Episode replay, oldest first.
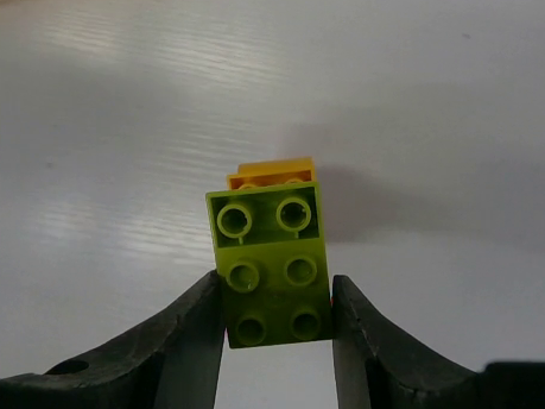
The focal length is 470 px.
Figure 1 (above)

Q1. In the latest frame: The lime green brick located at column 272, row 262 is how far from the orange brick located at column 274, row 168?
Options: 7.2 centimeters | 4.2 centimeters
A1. 4.2 centimeters

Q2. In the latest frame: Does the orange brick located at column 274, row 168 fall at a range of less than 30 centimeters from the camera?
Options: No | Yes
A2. Yes

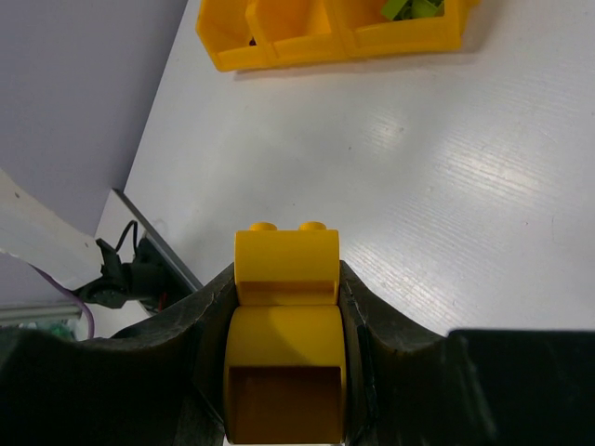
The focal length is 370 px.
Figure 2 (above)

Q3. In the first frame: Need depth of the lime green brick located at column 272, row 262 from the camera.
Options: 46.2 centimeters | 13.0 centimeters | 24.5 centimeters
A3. 13.0 centimeters

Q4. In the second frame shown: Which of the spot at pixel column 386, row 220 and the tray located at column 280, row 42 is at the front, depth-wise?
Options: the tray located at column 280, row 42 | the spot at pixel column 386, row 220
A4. the spot at pixel column 386, row 220

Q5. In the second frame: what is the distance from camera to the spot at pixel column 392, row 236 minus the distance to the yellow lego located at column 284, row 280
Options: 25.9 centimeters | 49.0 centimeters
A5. 25.9 centimeters

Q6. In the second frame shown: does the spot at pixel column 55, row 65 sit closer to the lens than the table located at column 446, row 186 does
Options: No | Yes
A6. No

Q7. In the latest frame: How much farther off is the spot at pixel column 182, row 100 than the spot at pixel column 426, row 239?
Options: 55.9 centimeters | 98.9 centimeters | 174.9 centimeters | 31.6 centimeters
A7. 31.6 centimeters

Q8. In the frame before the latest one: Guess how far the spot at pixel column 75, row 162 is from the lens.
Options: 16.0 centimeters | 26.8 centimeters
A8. 26.8 centimeters

